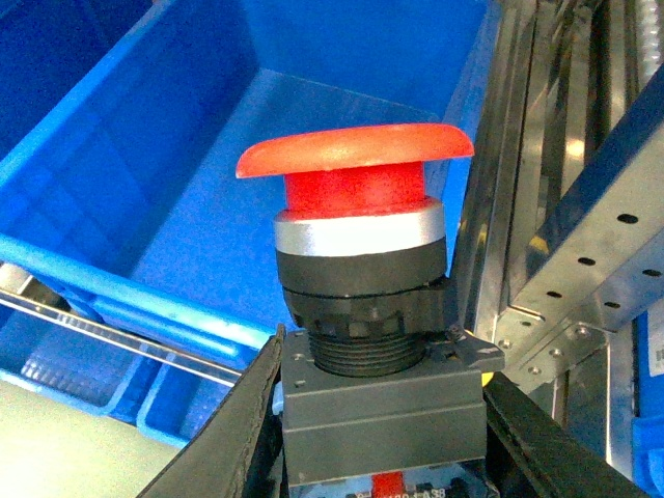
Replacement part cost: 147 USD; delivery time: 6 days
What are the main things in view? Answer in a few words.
Red button, gripper, blue bins, metal frame
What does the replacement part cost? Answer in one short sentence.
The replacement part costs 147 USD.
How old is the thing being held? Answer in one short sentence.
I can't tell its age from the photo.
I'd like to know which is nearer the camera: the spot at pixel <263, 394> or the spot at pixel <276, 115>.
the spot at pixel <263, 394>
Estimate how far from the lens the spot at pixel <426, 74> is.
53.2 centimetres
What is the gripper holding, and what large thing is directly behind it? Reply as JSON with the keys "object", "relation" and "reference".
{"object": "red button", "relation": "in front of", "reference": "blue bin"}
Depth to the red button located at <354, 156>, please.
6.2 centimetres
